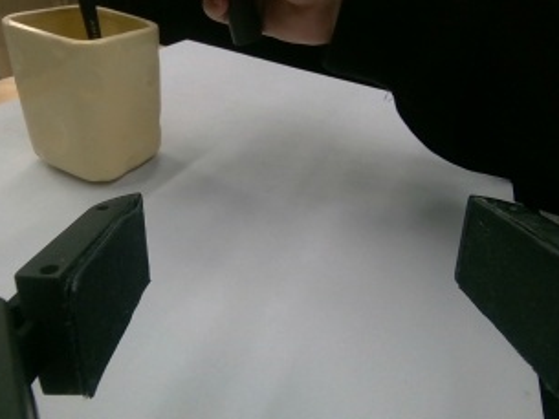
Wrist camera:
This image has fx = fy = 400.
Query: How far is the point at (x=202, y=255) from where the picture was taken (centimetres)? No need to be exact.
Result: 27
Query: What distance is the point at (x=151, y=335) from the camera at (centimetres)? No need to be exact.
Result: 21
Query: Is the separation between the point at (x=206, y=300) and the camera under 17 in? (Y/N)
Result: Y
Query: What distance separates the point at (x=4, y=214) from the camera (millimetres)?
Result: 268
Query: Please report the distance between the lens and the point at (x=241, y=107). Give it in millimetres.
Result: 460
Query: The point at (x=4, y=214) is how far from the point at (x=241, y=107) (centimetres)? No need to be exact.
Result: 27
